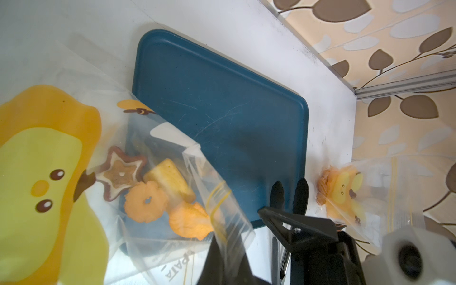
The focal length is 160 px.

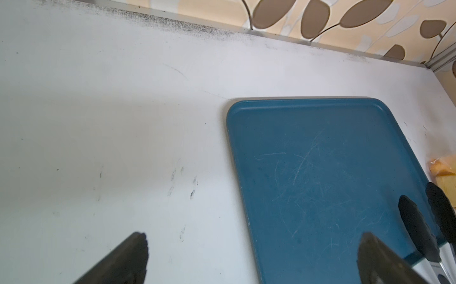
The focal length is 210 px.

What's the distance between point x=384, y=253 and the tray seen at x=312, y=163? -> approximately 9.8 inches
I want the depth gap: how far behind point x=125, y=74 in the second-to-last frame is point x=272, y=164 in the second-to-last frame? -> approximately 5.8 inches
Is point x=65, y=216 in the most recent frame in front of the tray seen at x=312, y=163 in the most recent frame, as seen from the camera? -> yes
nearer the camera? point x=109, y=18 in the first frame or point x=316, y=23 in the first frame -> point x=109, y=18 in the first frame
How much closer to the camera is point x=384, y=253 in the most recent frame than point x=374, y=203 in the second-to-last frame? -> 10.2 inches
